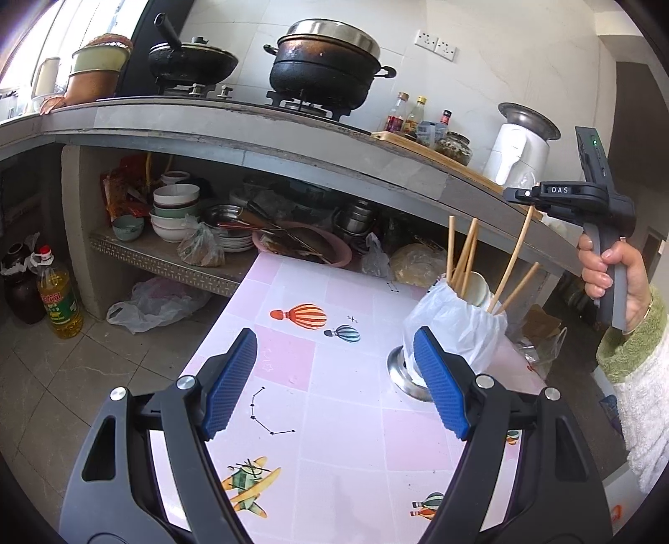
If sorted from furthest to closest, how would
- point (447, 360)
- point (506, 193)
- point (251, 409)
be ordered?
point (506, 193), point (251, 409), point (447, 360)

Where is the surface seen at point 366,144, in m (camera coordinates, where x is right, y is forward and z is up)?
(0.050, 0.394, 0.204)

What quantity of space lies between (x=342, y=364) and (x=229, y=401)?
0.293 meters

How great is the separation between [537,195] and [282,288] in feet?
1.393

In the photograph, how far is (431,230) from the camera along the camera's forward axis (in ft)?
3.263

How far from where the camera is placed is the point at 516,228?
0.462 metres

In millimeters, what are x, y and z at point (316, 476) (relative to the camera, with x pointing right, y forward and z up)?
(-20, 196, -214)

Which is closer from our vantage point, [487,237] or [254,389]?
[254,389]

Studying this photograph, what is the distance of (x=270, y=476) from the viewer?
0.591 ft

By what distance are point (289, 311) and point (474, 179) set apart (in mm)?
427

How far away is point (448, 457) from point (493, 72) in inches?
51.14

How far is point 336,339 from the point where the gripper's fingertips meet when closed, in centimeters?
28.1

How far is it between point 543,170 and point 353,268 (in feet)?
2.664

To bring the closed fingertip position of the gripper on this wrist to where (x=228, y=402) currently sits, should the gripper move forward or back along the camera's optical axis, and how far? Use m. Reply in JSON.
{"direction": "back", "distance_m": 0.050}

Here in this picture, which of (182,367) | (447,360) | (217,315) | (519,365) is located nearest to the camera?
(447,360)

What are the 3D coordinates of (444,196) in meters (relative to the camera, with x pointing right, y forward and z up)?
(0.200, 0.434, 0.130)

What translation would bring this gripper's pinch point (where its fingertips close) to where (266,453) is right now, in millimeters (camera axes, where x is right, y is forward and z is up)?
(-71, 72, -156)

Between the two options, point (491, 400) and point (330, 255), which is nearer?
point (491, 400)

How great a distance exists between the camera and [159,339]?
0.744 meters

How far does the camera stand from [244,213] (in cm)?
64.5

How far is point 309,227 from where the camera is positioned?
82.8cm

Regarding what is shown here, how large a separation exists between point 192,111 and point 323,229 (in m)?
0.617

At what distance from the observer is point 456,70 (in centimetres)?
73.2

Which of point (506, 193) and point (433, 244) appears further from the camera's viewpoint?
point (433, 244)

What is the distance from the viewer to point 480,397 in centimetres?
6.9

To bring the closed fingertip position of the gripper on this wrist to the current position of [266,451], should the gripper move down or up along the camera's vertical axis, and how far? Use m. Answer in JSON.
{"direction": "down", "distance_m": 0.154}

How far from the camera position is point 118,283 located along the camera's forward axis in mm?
752
